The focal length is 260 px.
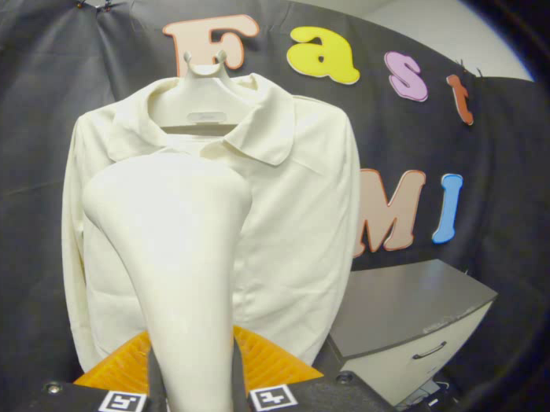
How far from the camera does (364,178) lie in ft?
2.406

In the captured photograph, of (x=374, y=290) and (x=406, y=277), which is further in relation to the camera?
(x=406, y=277)

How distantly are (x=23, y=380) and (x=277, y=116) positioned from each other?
746 millimetres

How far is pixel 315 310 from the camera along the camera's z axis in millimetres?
328

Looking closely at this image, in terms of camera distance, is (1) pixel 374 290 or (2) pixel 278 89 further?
(1) pixel 374 290

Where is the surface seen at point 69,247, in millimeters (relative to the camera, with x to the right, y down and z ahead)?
(-281, 66, 271)

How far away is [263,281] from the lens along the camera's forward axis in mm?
311

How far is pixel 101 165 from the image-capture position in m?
0.261

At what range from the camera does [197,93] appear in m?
0.293

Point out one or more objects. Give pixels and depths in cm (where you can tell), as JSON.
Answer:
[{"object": "pale hanger", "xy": [204, 93]}, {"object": "cream collared shirt", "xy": [302, 239], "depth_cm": 31.7}, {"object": "low cabinet", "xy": [404, 318], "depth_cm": 42.0}, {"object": "white garment steamer", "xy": [175, 255]}]

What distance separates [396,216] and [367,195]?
155 millimetres

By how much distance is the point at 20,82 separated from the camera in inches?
10.46

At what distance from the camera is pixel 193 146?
276mm

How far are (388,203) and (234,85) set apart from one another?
25.35 inches

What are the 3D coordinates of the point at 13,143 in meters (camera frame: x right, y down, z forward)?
(-0.469, -0.152, 0.280)

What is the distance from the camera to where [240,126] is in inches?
10.97

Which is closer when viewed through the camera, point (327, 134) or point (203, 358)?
point (203, 358)

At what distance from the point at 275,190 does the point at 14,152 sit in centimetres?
48.2
